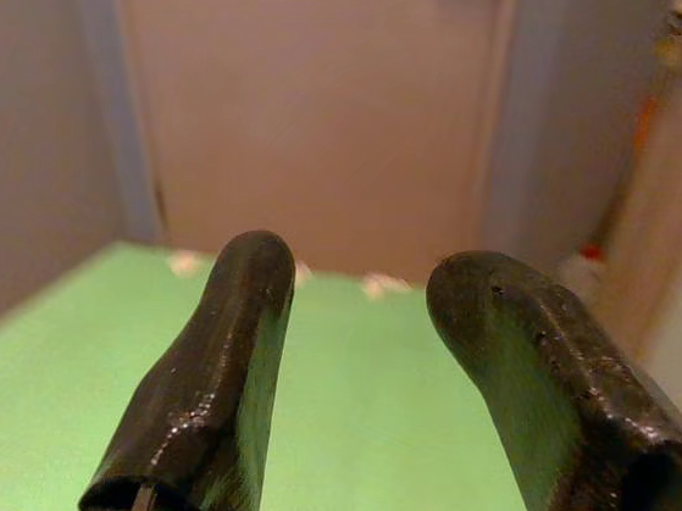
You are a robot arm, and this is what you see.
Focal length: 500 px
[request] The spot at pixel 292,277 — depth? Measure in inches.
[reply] I'd estimate 3.8 inches.
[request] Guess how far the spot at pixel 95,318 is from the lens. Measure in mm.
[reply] Roughly 517 millimetres from the viewpoint.
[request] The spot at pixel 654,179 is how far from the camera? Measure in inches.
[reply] Its depth is about 31.1 inches.
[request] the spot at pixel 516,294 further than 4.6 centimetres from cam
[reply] Yep.
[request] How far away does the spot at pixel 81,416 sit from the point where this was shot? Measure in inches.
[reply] That's 15.7 inches.
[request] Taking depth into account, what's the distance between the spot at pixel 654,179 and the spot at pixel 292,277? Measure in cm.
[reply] Just about 87.1 centimetres.
